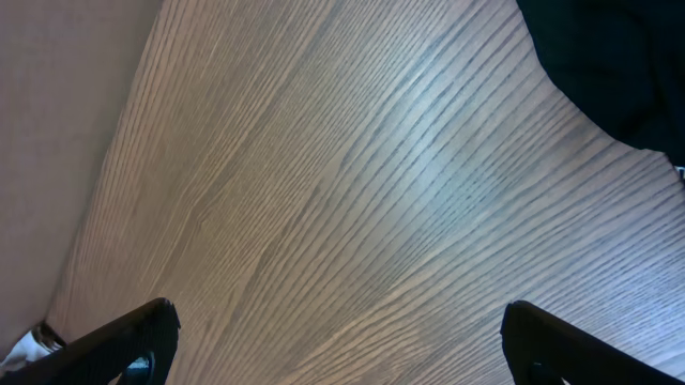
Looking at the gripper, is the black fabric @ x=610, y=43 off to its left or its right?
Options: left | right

right

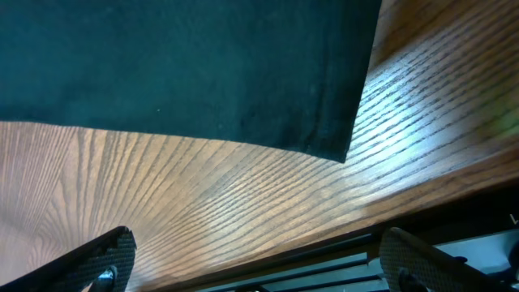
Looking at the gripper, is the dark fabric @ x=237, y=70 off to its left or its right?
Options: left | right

left

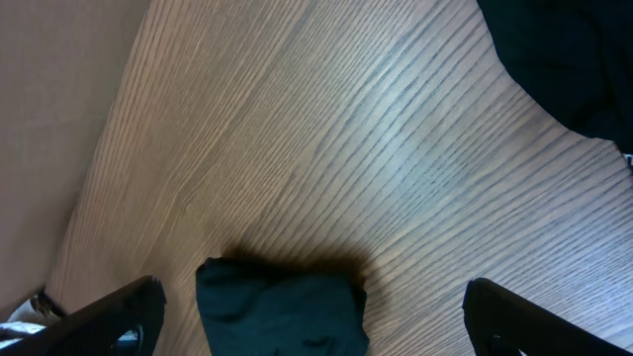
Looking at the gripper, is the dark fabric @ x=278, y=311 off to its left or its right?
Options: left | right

left

